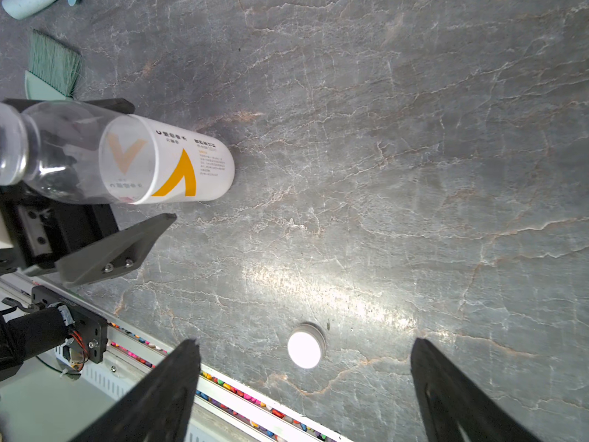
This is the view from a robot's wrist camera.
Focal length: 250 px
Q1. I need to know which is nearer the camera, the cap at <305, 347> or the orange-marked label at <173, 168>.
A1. the orange-marked label

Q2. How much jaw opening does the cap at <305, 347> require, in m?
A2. roughly 0.040 metres

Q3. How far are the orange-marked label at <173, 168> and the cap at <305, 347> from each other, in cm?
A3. roughly 20.4 centimetres

